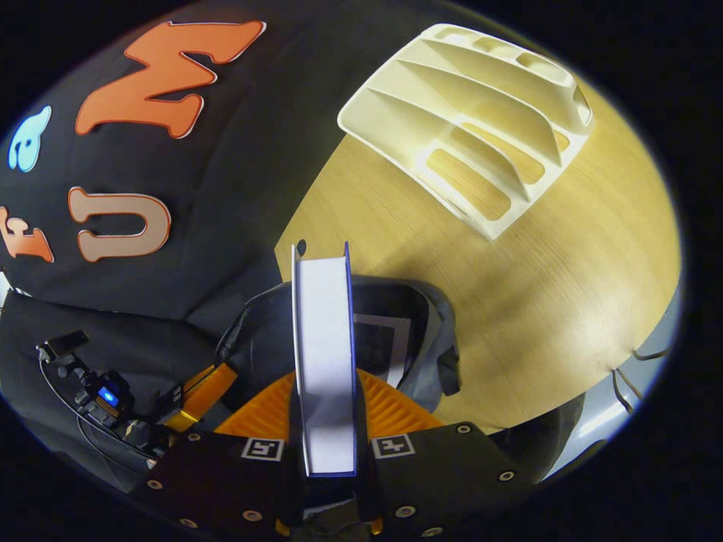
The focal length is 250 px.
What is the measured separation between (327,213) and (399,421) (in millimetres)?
587

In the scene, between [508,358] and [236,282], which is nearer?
[508,358]

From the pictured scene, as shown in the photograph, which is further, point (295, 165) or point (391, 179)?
point (295, 165)

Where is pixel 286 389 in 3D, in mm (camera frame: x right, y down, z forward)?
(-39, 75, 115)

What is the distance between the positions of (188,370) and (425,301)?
763mm

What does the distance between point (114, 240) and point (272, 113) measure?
551 millimetres

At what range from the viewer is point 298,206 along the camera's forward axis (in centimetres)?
72.5

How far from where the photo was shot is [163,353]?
1.720 feet

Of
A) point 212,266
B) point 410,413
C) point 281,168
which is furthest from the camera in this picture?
point 212,266

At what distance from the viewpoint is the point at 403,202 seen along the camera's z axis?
428mm

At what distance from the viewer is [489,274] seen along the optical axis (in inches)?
11.94

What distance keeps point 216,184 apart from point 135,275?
448 mm

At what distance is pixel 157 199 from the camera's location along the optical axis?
39.5cm

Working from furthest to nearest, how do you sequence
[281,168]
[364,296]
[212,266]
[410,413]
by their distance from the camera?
[212,266]
[281,168]
[364,296]
[410,413]

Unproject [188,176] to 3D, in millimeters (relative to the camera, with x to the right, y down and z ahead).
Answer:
(-381, -255, 409)

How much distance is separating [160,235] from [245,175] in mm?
302

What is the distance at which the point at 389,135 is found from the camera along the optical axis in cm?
32.8

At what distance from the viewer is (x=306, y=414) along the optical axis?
0.113m

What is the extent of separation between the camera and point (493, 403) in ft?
0.846

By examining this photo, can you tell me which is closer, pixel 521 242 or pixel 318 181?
pixel 521 242

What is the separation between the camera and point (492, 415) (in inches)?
9.90

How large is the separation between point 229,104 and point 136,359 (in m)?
0.826

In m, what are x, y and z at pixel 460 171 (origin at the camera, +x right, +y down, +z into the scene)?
(0.166, -0.179, 0.337)
